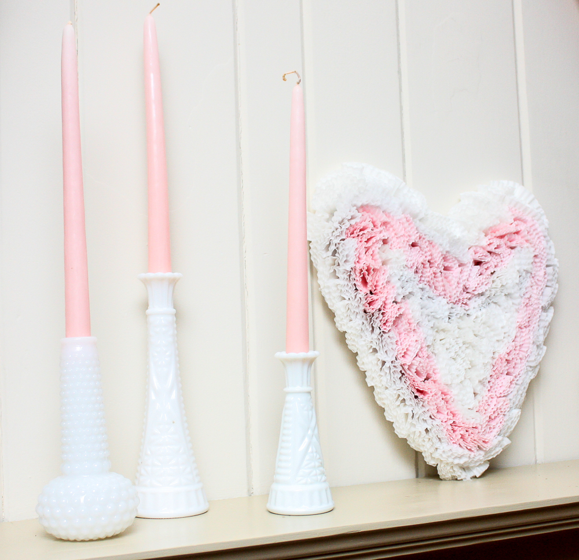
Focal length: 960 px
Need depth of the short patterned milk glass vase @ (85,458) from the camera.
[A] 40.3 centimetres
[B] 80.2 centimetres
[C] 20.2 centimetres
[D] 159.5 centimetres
[B]
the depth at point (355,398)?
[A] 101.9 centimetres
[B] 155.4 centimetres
[A]
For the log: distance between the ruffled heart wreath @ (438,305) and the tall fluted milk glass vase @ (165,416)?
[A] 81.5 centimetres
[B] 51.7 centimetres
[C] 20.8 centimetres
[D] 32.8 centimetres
[D]
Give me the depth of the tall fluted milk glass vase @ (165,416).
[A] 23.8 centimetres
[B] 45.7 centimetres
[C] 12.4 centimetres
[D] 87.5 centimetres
[D]
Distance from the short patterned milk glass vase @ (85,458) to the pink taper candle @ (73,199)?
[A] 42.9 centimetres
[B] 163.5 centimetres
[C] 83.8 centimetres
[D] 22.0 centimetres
[D]
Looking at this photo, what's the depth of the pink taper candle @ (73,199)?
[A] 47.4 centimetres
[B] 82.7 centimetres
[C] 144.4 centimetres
[B]
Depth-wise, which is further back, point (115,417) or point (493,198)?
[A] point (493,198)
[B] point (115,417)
[A]
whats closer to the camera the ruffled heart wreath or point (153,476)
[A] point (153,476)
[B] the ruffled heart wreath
[A]
